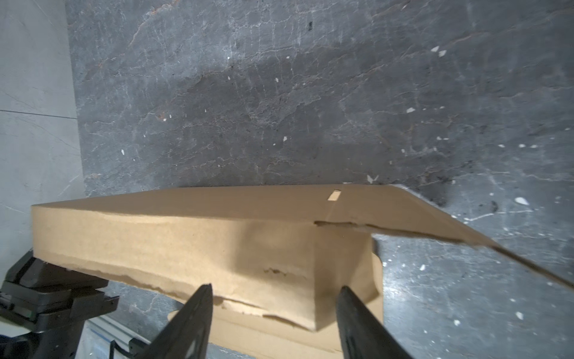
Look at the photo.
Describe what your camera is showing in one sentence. Two dark gripper fingers are at the bottom of the view beside a piece of folded brown cardboard, with a grey, marble-patterned surface behind it.
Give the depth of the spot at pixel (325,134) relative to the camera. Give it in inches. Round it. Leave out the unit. 9
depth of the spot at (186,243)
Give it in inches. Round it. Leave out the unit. 5
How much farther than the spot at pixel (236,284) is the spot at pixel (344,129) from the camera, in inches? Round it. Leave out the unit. 5
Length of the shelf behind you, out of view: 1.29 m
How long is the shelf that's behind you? The shelf behind you is 1.29 m long.
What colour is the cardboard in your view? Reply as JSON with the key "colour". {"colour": "brown"}
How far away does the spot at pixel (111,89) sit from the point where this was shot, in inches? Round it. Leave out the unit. 15
